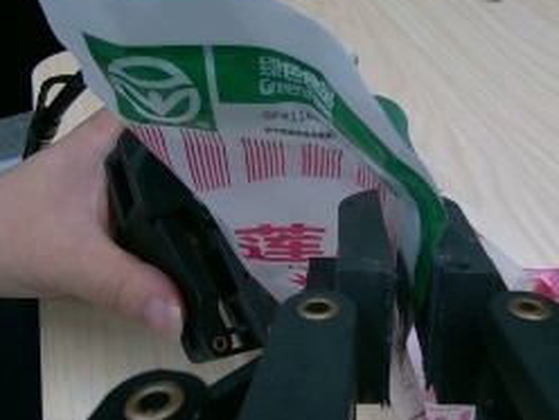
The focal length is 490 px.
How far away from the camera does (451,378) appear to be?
0.076 metres

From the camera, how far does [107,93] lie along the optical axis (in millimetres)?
127

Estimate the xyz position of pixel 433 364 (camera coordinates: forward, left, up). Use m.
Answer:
(0.077, -0.025, -0.025)

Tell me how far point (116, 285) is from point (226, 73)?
110mm

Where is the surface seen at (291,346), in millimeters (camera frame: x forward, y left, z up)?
(63, -2, -17)

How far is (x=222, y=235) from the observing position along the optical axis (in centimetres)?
18.9

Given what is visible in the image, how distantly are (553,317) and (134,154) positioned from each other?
0.159m

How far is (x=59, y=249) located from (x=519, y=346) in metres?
0.173

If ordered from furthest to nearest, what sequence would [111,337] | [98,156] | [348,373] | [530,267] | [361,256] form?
1. [111,337]
2. [530,267]
3. [98,156]
4. [361,256]
5. [348,373]

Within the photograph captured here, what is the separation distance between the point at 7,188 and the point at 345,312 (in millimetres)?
179

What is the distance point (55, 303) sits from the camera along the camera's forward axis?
276 millimetres

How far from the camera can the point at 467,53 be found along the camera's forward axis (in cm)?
35.7

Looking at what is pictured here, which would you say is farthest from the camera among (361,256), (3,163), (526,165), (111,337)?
(3,163)

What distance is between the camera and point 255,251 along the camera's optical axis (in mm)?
144

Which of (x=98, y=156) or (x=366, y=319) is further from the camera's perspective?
(x=98, y=156)

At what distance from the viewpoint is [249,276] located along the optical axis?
0.617ft

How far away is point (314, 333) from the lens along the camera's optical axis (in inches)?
2.59

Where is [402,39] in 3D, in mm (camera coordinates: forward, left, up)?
(381, -99, 137)

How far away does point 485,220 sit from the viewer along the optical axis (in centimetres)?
25.9

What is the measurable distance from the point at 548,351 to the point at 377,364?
0.028m

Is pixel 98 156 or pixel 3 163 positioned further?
pixel 3 163

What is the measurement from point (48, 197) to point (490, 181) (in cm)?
22.4
